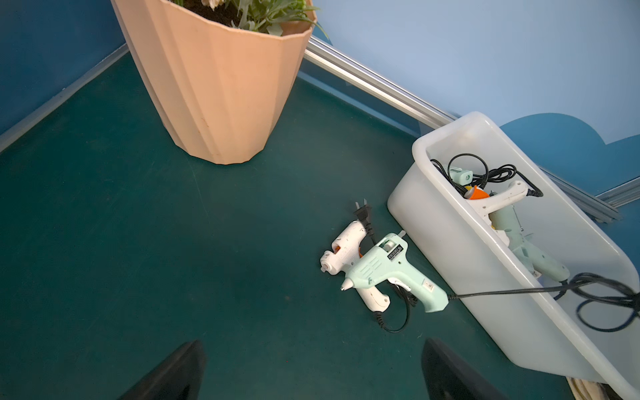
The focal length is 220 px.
As viewed by the camera, the flower pot at (x=218, y=72) sits, relative to the gripper fingers, on the left.
the flower pot at (x=218, y=72) is the destination; in depth from the camera, the white glue gun at (x=338, y=260) goes closer
With the white glue gun at (x=338, y=260) as the reference, the flower pot at (x=218, y=72) lies to the left in the picture.
The vertical direction in the picture that takes the flower pot at (x=218, y=72) to the white glue gun at (x=338, y=260) is down.
